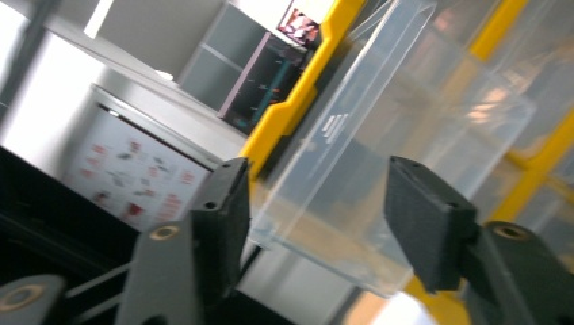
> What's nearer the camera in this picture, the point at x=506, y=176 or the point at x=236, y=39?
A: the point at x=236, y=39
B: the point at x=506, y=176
B
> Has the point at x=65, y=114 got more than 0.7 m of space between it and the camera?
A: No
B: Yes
B
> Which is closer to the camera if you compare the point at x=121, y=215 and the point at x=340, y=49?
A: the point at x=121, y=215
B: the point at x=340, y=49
B
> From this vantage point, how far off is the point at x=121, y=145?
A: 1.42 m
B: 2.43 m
A
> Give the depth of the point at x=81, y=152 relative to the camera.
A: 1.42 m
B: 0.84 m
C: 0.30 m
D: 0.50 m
A
